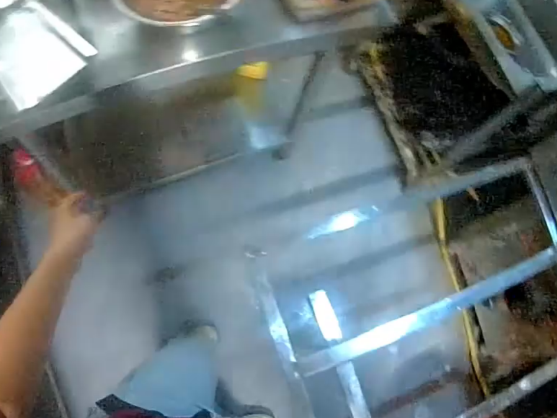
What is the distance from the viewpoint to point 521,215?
3.303 ft

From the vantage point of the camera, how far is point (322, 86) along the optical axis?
1.501 m

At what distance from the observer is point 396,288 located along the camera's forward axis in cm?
144.8

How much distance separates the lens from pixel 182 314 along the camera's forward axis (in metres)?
1.422

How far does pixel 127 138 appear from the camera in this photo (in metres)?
1.397

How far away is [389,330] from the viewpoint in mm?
745

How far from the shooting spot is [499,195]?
3.495 feet

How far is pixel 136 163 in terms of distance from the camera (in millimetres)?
1436

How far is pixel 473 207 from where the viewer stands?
1.220 m
